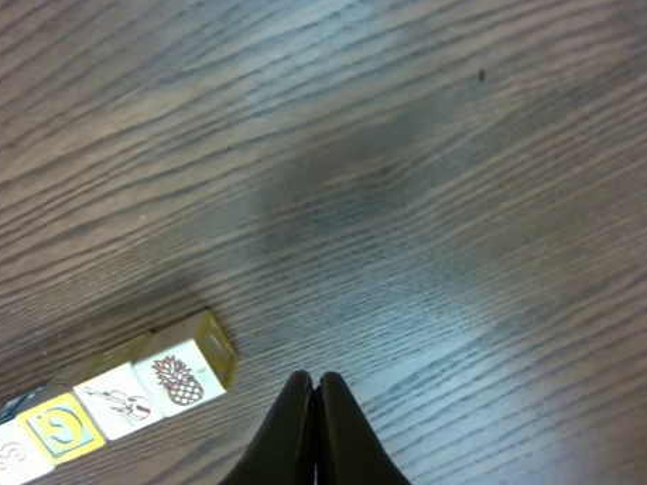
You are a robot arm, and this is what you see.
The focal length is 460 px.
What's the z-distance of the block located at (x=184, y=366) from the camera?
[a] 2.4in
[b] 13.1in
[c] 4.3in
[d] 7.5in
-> d
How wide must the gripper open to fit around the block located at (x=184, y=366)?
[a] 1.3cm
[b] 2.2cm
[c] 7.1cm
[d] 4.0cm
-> d
